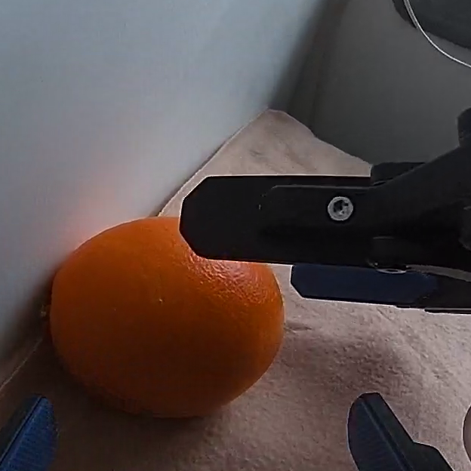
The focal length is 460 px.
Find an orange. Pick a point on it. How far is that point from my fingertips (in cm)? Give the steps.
Where the fingertips would meet: pixel (202, 397), depth ≈ 13.1 cm
Orange: pixel (164, 331), depth ≈ 12.5 cm
Forward = object depth - fingertip depth = 12.5 - 13.1 = -0.6 cm
Right of the fingertips ≈ -1.0 cm
Down from the fingertips ≈ -2.0 cm
Total distance = √(forward² + right² + down²) = √((-0.6)² + (-1.0)² + (-2.0)²) = 2.3 cm
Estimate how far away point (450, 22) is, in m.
0.354
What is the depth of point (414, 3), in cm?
35.8
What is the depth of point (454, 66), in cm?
37.9
